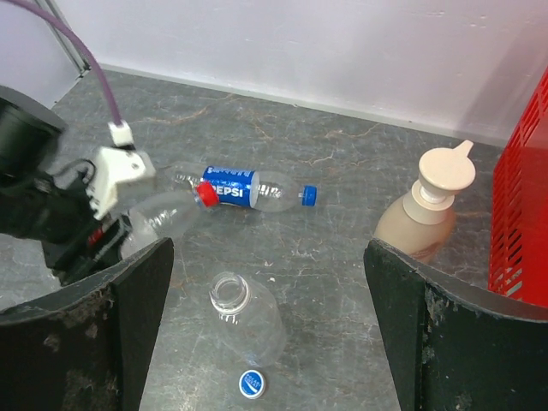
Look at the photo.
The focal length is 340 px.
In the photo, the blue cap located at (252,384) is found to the left of the gripper.
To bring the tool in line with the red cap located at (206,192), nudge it left.
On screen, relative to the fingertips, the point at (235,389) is lower.
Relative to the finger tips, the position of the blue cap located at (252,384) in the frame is lower.
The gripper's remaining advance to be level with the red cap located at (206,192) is 21 cm.
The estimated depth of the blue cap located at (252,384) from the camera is 39 cm.
